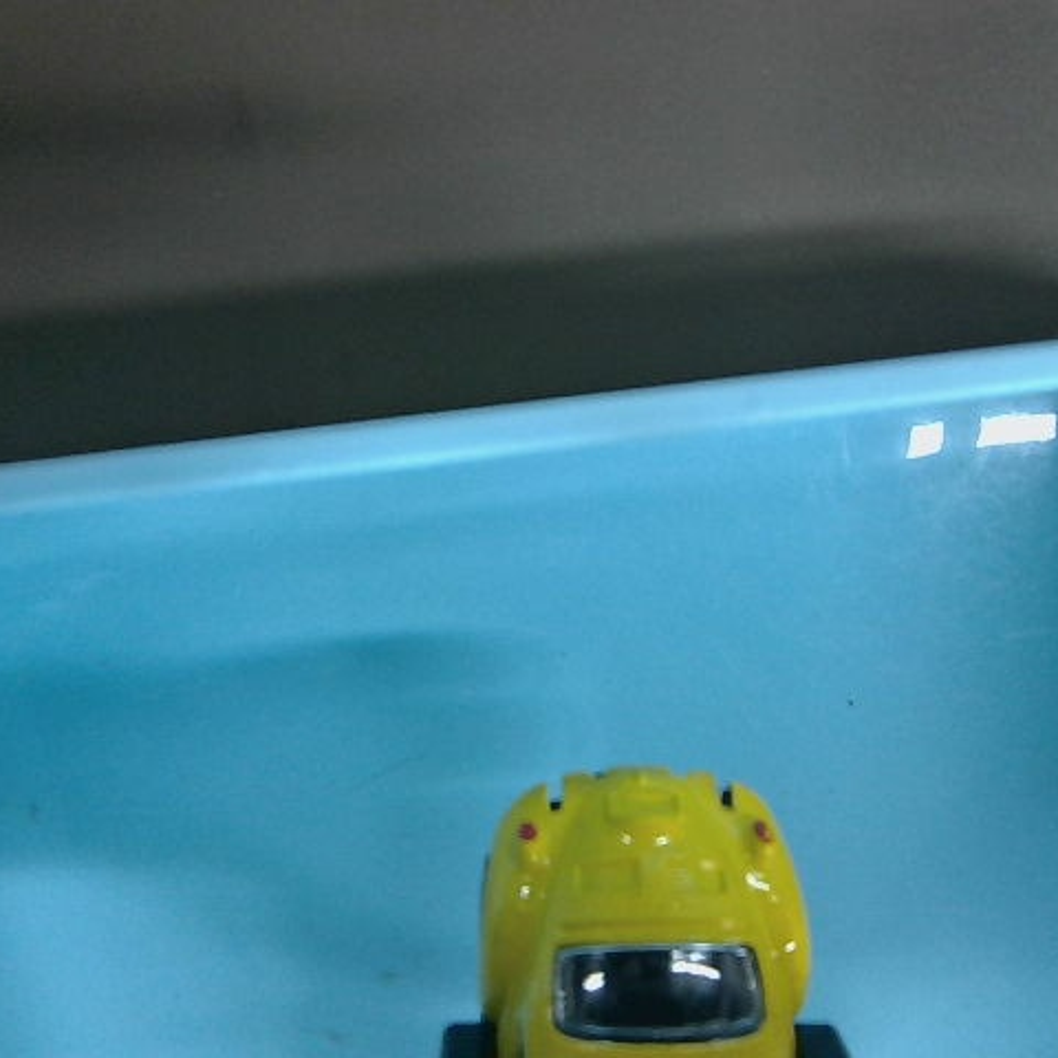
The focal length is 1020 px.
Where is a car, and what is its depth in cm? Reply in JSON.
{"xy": [646, 926], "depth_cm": 12.3}
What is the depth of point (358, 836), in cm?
21.3
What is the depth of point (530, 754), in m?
0.212
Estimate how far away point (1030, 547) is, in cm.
20.8
